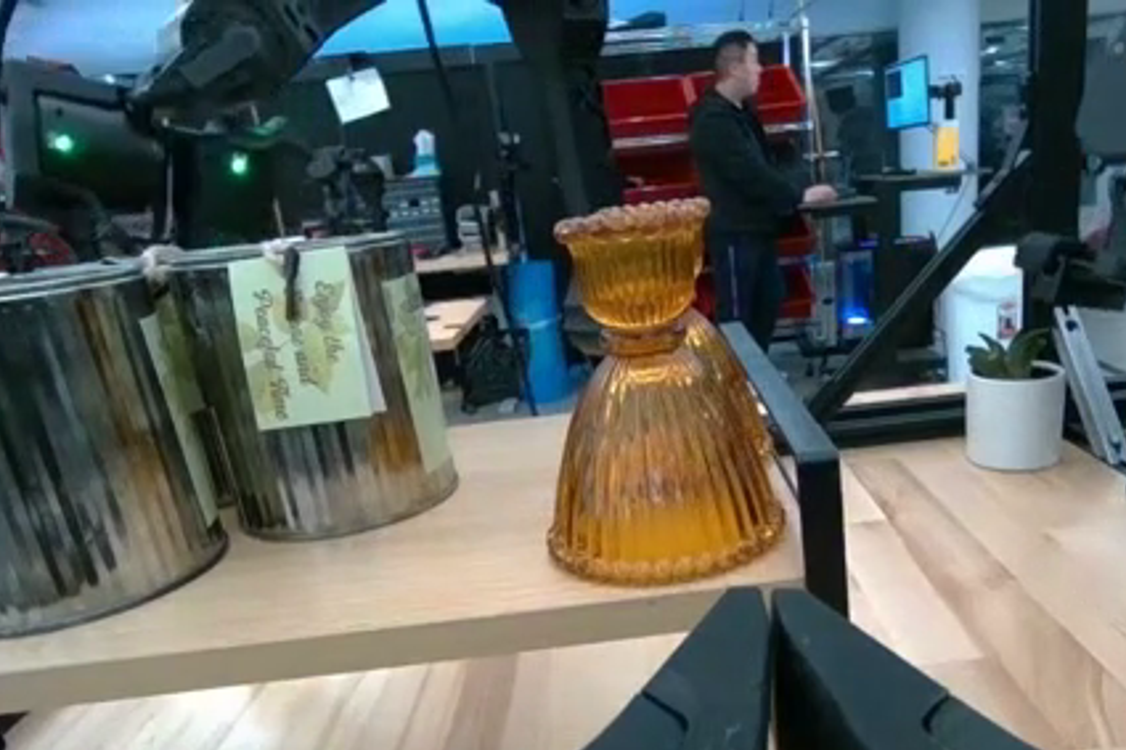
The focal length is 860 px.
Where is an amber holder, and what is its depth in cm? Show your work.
Pixel: (668, 512)
Endpoints: (667, 205), (667, 581)
Size in the image = 581 - 205 = 376 px
Real size ~ 9.4 cm
Depth = focal length * real size / size in the image = 860 * 9.4 / 376 = 21.5 cm
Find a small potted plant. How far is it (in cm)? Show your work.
Pixel: (1016, 385)
Endpoints: (1014, 337), (1014, 470)
Size in the image = 470 - 337 = 133 px
Real size ~ 10.8 cm
Depth = focal length * real size / size in the image = 860 * 10.8 / 133 = 69.8 cm
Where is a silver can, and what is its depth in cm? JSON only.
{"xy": [27, 446], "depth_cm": 21.8}
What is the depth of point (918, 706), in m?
0.072
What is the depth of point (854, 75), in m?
3.421
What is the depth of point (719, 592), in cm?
21.3
